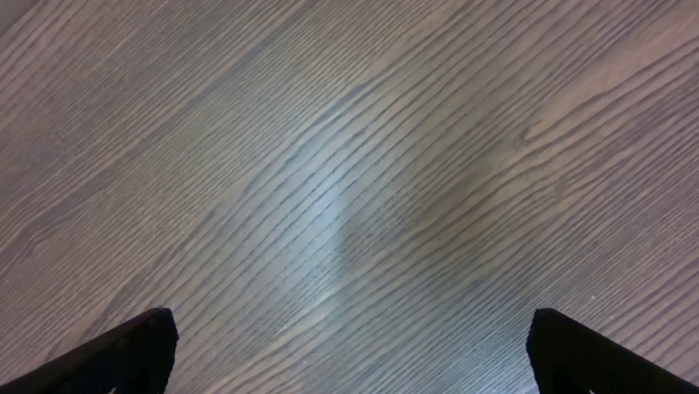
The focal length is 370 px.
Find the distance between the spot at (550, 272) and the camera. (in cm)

30.8

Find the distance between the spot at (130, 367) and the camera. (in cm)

7.7

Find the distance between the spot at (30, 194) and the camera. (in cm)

33.9

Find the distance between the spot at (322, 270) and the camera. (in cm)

32.1

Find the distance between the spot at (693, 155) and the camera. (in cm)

29.9

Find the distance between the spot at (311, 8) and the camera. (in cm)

31.9

